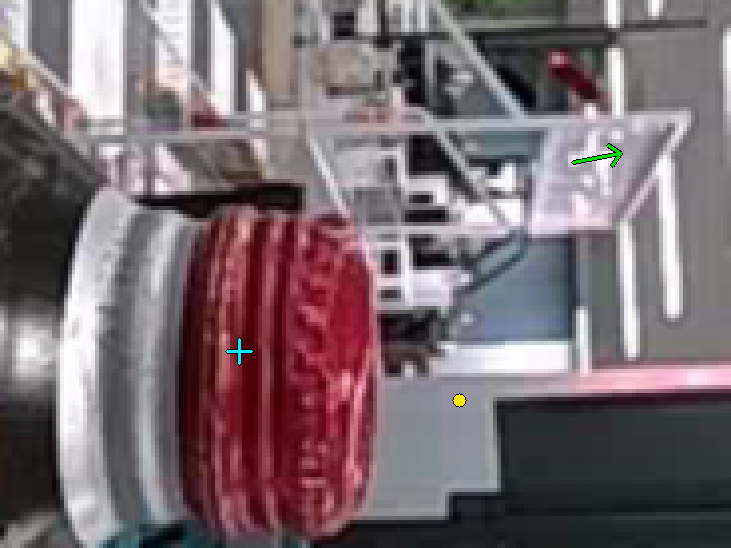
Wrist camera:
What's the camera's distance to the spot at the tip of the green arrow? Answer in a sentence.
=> As far as I can tell, the spot at the tip of the green arrow is 1.85 m from the camera.
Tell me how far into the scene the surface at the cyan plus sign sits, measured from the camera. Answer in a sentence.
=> Seen from the camera, the surface at the cyan plus sign lies at a depth of 0.13 m.
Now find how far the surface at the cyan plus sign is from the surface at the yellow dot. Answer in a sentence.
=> A straight line from the surface at the yellow dot to the surface at the cyan plus sign would be 2.25 m long.
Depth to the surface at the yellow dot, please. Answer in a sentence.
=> In camera coordinates, the surface at the yellow dot has a depth of 2.36 m.
